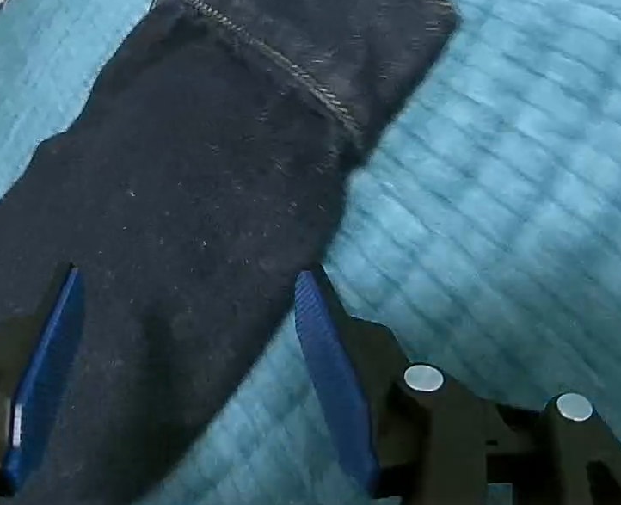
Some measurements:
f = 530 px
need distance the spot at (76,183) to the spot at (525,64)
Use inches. 6.3 in
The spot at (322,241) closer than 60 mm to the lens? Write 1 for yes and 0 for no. 0
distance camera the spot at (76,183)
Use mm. 187 mm
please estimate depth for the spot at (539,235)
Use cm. 10.1 cm
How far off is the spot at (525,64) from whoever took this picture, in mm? 108 mm
